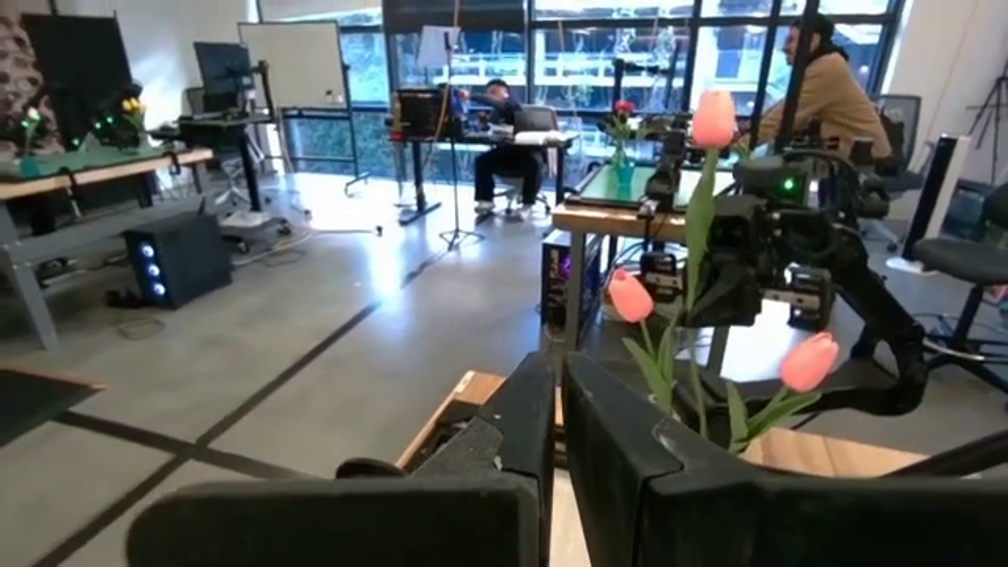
Input: Which of the broad leaf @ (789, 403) or the flower @ (715, 111) would a wiper moving upward from the image's bottom border reach sooner?
Output: the broad leaf
Input: If objects in the photo were listed from top to bottom, which of the flower @ (715, 111) or the broad leaf would come earlier?
Output: the flower
